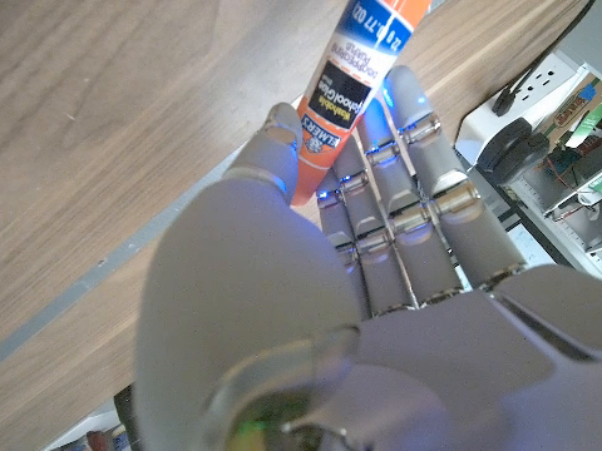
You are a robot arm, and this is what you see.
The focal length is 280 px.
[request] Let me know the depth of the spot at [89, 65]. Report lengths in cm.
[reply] The camera is 14.5 cm from the spot at [89, 65].
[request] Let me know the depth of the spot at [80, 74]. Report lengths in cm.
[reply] Looks like 14.6 cm.
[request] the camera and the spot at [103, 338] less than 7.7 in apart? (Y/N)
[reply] N
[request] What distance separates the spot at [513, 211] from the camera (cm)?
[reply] It's about 173.0 cm away.
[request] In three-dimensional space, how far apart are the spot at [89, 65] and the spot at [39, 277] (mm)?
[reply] ~172 mm
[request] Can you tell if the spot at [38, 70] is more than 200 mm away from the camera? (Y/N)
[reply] N
